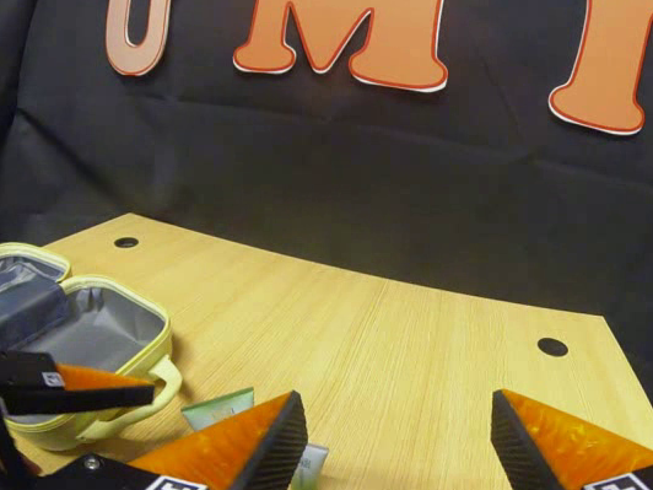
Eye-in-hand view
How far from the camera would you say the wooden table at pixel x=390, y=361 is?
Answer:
49.2 centimeters.
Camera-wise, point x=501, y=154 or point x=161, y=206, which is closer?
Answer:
Point x=501, y=154.
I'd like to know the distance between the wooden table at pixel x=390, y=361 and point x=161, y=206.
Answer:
60.8 centimeters.
